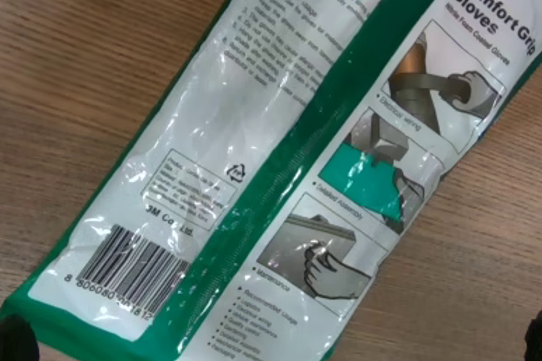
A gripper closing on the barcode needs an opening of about four centimetres.
